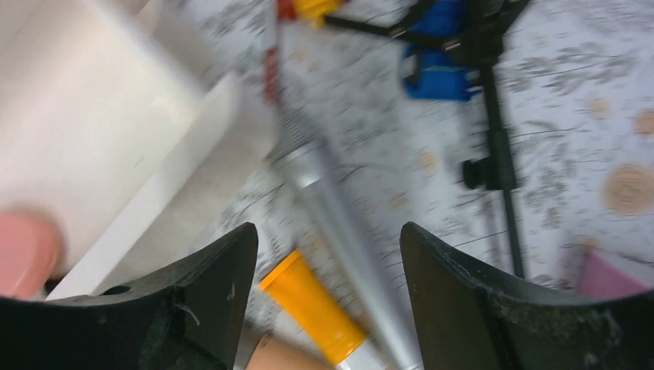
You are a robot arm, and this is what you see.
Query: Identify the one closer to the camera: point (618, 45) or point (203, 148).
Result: Point (203, 148).
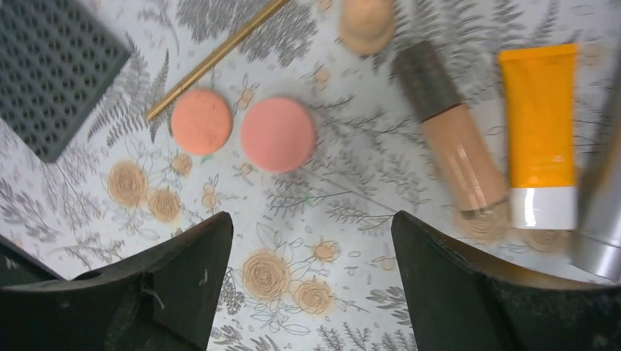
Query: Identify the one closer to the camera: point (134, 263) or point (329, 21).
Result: Point (134, 263).
